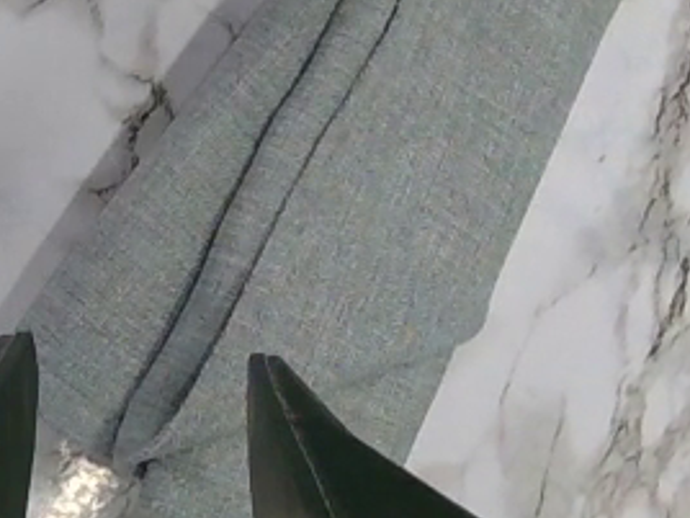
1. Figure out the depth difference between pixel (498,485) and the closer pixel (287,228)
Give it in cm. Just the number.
5.4
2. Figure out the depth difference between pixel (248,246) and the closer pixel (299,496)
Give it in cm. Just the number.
12.7
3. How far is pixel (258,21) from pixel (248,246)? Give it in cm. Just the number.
5.2
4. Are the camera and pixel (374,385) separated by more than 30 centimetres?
no
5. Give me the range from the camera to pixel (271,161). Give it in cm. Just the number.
22.2
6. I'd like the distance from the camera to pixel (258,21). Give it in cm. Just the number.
23.0
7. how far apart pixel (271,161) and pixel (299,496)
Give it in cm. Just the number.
13.8
